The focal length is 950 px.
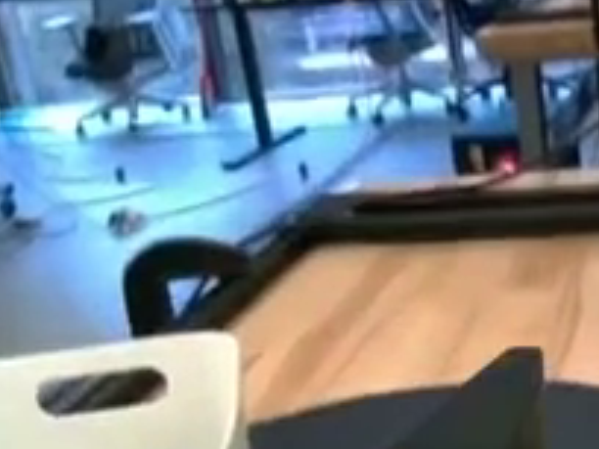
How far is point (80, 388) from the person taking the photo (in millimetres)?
473

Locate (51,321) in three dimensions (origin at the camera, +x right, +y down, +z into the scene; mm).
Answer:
(-749, 309, 3325)

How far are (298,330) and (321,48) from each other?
4225 millimetres

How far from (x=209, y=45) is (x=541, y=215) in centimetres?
438.4

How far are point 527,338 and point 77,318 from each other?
9.375 ft

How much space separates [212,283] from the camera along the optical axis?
75.4 cm

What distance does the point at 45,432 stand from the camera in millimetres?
466

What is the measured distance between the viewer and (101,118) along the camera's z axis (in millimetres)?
5352

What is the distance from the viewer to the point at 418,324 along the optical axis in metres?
0.632

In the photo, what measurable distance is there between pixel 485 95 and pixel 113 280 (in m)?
1.847

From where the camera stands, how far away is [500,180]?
0.904 m

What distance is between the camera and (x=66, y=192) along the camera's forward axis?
4.787 m

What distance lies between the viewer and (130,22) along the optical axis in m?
5.134

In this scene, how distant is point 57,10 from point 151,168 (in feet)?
3.591

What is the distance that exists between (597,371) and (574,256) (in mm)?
193

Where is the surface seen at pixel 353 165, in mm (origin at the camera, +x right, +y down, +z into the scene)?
(233, -237, 3955)

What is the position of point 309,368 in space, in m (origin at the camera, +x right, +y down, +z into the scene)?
(0.009, 0.088, 0.601)

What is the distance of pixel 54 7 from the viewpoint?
525.9 cm
